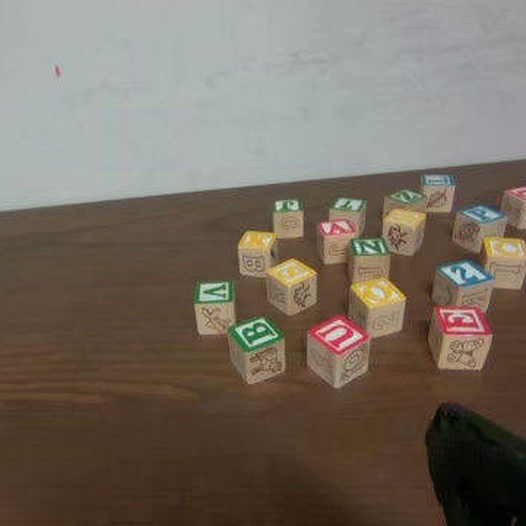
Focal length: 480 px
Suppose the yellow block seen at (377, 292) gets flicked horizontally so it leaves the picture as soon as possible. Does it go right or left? right
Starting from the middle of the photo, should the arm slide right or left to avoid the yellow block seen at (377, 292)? left
